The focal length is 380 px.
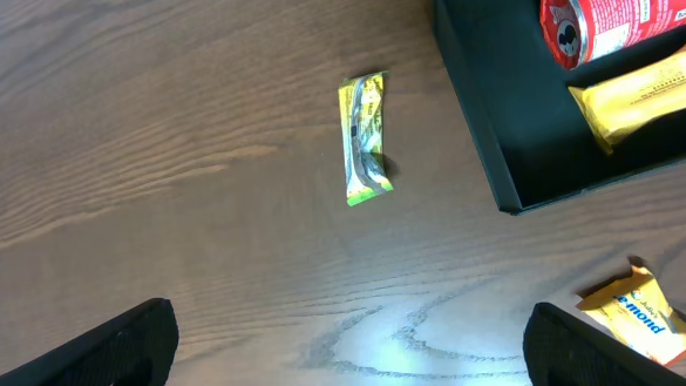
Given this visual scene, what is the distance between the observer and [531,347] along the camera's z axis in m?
0.092

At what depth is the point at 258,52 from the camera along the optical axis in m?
0.409

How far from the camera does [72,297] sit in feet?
1.532

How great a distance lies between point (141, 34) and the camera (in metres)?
0.450

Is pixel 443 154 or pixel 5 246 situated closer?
pixel 443 154

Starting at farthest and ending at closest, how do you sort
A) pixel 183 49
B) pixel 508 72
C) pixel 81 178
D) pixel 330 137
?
1. pixel 81 178
2. pixel 183 49
3. pixel 330 137
4. pixel 508 72

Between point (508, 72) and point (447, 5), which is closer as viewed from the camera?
point (447, 5)

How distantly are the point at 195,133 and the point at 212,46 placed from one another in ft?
0.325

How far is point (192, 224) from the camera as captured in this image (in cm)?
42.6

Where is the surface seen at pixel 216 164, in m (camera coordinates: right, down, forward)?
(-0.139, -0.031, 0.419)

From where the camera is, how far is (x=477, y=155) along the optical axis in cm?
35.0

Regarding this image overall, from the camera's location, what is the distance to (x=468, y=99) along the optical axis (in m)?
0.320

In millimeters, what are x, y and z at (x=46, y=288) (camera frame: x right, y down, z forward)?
(-371, 119, 478)

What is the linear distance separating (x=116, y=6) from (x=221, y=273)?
1.147 ft

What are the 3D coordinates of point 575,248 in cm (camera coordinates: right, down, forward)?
(20.2, 4.8, 32.8)

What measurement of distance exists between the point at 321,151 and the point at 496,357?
0.829ft

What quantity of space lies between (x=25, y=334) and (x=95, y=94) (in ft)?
1.037

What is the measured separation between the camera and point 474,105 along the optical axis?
0.987ft

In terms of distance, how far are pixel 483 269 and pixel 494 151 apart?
116 mm

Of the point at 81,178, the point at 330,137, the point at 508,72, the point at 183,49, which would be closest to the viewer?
the point at 508,72

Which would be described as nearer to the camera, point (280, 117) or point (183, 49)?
point (280, 117)

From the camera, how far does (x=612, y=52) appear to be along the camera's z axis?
0.290m

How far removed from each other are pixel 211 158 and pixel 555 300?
36.8 cm
